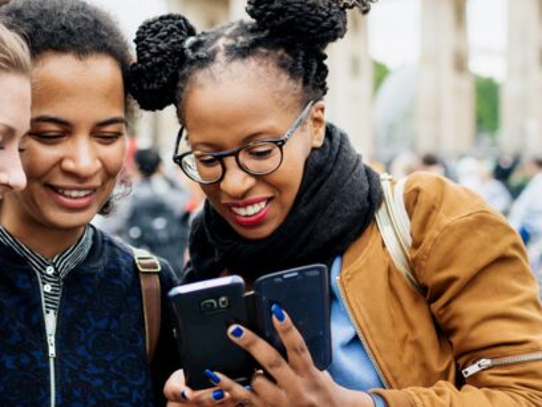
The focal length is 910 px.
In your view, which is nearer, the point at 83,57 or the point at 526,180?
the point at 83,57

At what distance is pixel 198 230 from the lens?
2.71 meters

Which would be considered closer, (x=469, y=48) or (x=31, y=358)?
(x=31, y=358)

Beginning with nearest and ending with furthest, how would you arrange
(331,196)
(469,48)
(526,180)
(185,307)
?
(185,307) → (331,196) → (526,180) → (469,48)

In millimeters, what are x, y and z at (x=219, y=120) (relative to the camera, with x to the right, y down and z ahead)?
(-134, -218, 2383)

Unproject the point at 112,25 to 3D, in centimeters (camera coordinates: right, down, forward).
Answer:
(-47, -53, 270)

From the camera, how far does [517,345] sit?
2205 millimetres

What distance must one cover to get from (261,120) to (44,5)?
746 mm

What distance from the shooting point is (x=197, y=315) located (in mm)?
2002

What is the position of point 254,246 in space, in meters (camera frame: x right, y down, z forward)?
(-0.04, 0.11, 2.42)

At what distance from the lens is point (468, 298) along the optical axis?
87.9 inches

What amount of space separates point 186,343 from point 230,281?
0.58 feet

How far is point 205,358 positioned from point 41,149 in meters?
0.81

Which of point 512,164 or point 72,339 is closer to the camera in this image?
point 72,339

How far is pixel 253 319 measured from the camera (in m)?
2.02

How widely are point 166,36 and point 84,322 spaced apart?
839 mm

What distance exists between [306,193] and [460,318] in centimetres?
53

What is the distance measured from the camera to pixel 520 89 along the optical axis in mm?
45874

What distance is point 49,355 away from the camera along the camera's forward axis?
8.14ft

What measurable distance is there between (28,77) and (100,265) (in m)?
0.75

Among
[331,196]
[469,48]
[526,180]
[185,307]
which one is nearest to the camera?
[185,307]

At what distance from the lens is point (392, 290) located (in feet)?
7.72

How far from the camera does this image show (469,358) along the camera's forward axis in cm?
224
